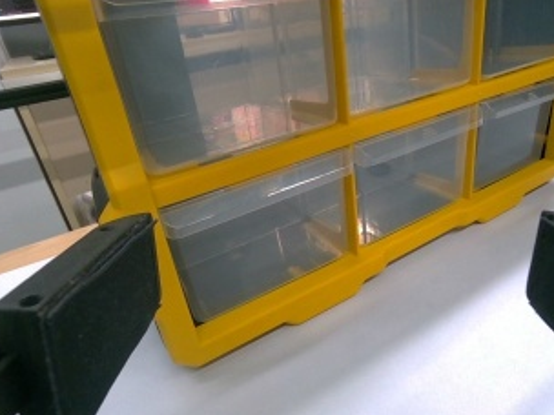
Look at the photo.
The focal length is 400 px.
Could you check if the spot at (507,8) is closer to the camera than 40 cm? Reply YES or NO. YES
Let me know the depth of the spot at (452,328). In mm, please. about 237 mm
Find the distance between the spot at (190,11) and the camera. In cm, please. about 17.2 cm
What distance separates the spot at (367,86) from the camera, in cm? about 24.0 cm
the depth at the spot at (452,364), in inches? about 8.5 in
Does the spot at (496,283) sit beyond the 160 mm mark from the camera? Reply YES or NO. YES
